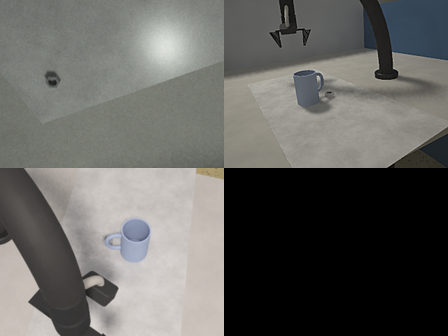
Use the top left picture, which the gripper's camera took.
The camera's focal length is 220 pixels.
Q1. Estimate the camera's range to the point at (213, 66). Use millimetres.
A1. roughly 227 mm

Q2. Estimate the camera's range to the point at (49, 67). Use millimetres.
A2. roughly 225 mm

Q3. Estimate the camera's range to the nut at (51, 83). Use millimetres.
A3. roughly 232 mm

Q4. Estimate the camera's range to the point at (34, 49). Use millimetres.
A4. roughly 214 mm

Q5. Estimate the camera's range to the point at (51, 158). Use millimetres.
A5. roughly 302 mm

